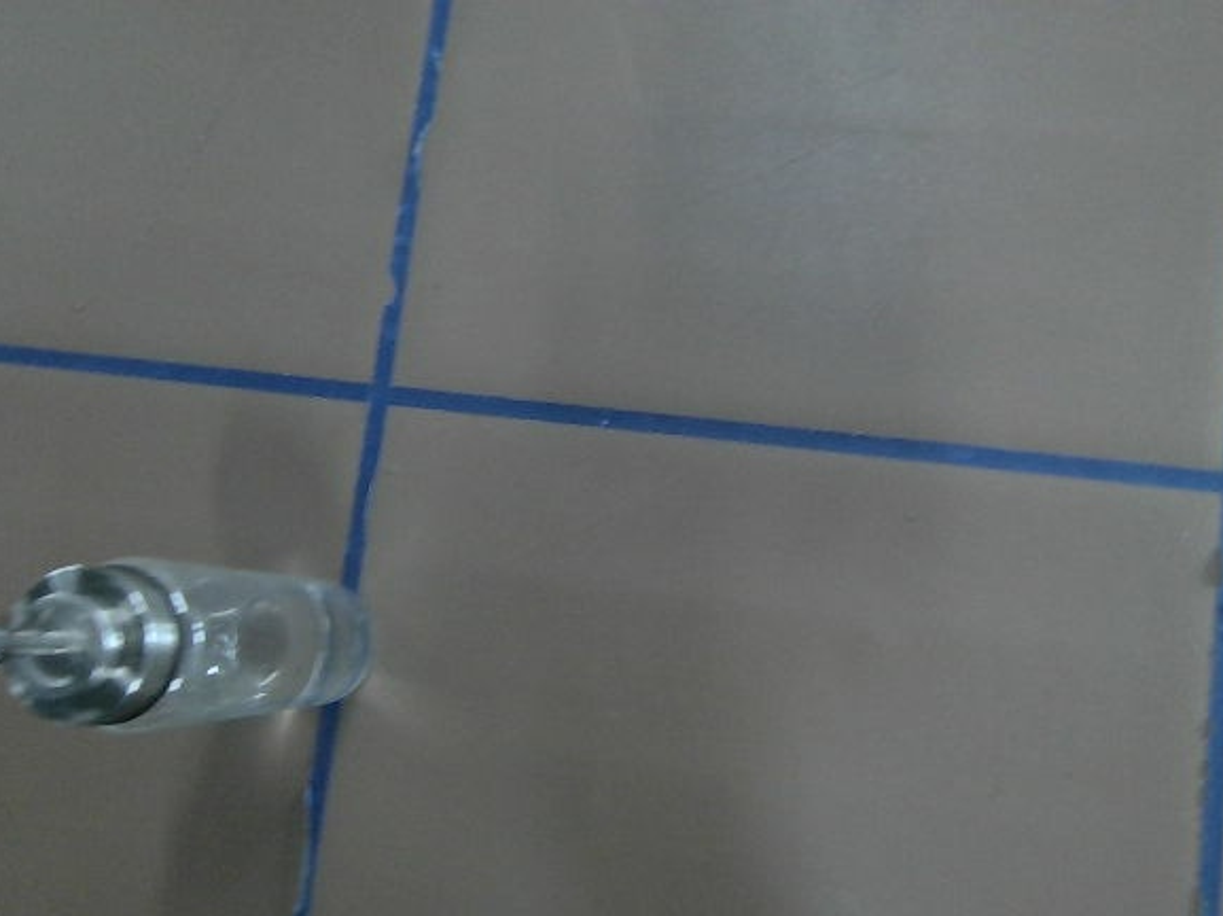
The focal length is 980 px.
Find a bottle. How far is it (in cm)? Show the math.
Location: (130, 645)
Endpoints: (179, 562), (179, 724)
Size in pixels = 724 - 562 = 162 px
Actual size ≈ 5.6 cm
Distance = focal length × actual size / size in pixels = 980 × 5.6 / 162 = 33.9 cm
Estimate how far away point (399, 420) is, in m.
0.48
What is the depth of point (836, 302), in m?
0.47
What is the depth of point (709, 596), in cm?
45.9
